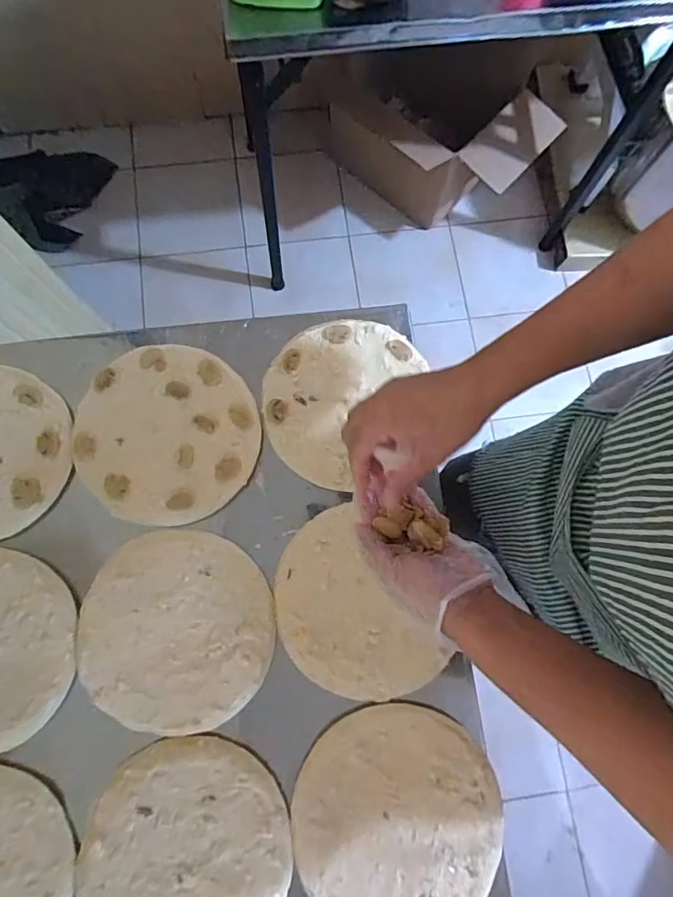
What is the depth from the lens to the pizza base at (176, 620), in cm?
52.5
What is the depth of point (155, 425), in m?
0.556
